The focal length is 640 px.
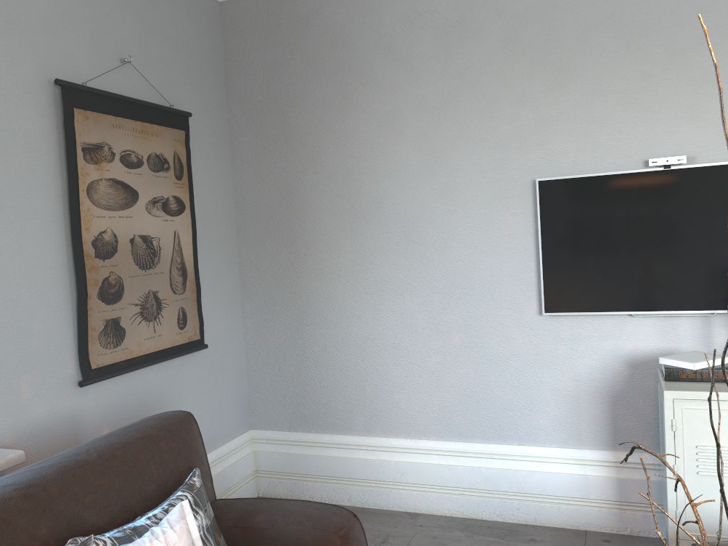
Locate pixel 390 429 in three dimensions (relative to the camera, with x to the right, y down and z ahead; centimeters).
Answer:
(13, 78, 323)

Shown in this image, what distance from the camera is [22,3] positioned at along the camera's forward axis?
2261mm

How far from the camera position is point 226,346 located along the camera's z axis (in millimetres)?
3349

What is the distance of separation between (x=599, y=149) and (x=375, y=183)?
40.8 inches

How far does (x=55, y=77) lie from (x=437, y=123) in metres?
1.62

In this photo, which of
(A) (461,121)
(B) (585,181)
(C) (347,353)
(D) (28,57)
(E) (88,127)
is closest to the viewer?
(D) (28,57)

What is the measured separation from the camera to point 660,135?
2.68 m

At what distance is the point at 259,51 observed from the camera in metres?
3.34

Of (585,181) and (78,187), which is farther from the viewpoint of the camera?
(585,181)

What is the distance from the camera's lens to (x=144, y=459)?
1.87 m

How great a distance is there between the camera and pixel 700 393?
2.23 meters

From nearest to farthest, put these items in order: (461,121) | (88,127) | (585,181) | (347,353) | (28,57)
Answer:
(28,57) < (88,127) < (585,181) < (461,121) < (347,353)

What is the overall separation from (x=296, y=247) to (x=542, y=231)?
1.24 m

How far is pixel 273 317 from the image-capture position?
343 cm

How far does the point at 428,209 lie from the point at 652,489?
157 cm

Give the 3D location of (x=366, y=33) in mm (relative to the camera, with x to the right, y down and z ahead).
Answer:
(11, -1161, 3119)

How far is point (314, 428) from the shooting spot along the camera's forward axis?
3.38 m

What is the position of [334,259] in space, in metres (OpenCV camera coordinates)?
(-0.15, -0.07, 3.27)

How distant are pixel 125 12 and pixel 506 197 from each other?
1845mm

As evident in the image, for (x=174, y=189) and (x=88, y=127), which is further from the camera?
(x=174, y=189)

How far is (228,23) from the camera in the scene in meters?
3.39

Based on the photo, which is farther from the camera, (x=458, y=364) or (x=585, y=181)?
(x=458, y=364)

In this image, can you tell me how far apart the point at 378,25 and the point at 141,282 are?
64.4 inches
